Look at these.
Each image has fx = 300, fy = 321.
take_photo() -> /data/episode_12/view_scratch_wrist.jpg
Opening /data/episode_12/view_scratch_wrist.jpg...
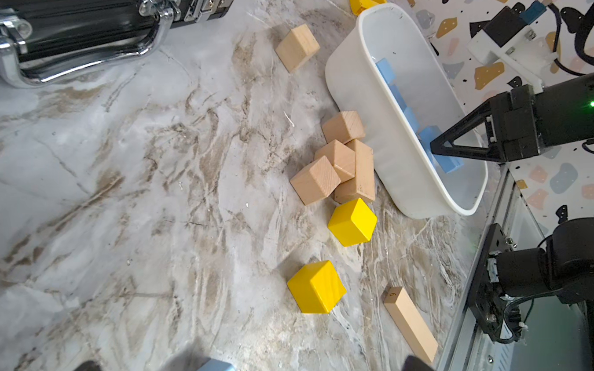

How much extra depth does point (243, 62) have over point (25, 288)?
162 mm

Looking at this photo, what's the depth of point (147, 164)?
201 mm

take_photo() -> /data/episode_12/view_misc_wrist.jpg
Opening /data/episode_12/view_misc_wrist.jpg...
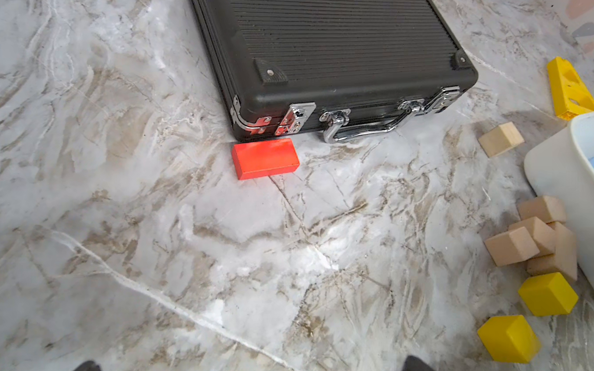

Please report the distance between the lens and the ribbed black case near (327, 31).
314 mm

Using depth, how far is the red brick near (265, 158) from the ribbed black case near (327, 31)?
138 mm

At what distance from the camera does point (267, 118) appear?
265 mm

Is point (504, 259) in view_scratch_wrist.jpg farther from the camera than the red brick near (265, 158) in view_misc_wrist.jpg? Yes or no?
yes

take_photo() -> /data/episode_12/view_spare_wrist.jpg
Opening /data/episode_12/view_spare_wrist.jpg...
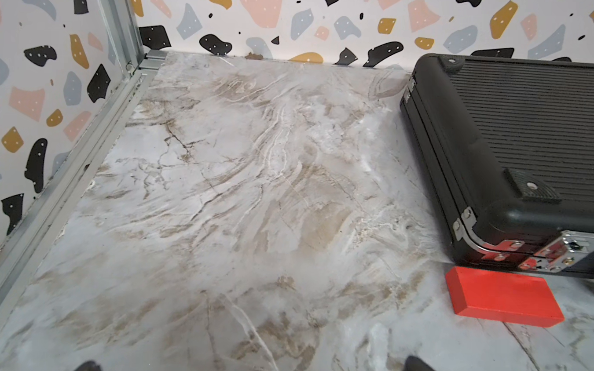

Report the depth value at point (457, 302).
220 mm

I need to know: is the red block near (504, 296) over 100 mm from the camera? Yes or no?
yes

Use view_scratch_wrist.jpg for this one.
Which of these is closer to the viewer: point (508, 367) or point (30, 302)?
point (30, 302)

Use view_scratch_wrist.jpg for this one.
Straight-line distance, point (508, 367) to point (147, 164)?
544 mm

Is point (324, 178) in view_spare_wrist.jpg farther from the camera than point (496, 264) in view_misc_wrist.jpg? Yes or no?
no

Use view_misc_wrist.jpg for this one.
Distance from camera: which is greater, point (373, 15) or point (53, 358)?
point (373, 15)

